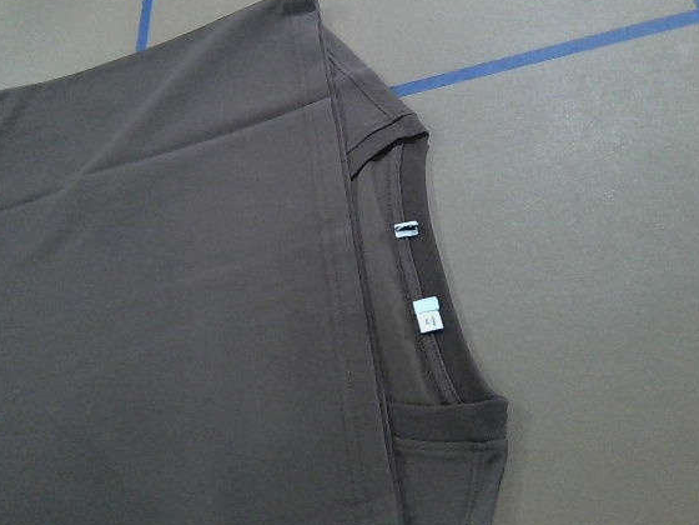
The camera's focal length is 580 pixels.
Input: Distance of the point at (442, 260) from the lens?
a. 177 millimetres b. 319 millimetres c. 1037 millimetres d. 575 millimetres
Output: b
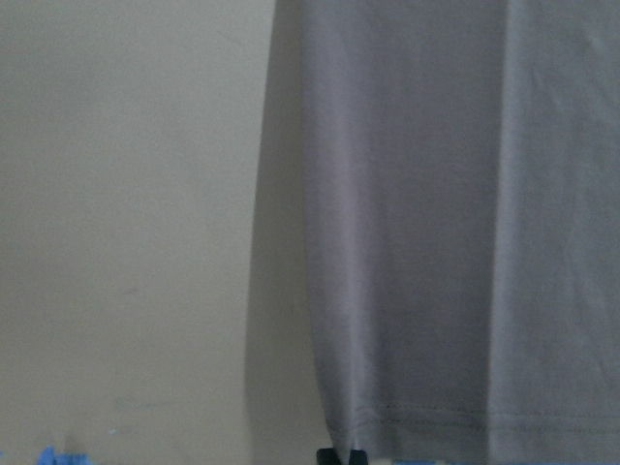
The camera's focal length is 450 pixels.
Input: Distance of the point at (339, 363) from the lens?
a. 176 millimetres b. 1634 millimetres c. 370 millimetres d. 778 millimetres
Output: a
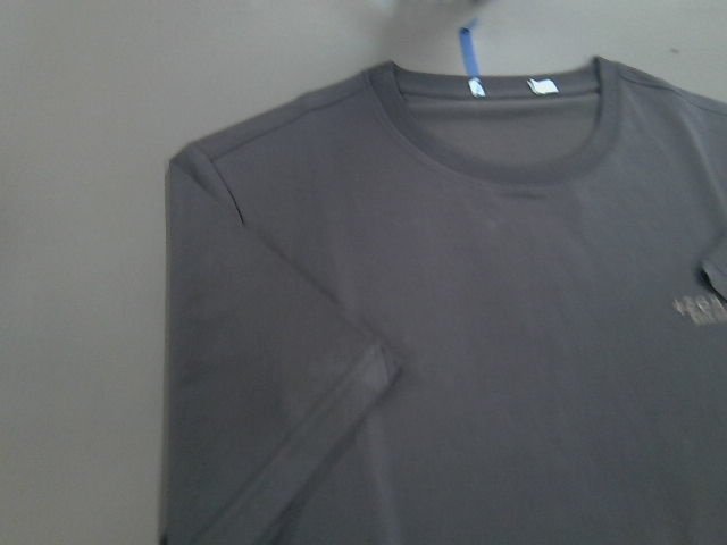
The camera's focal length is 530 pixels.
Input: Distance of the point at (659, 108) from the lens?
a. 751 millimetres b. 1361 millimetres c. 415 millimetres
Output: c
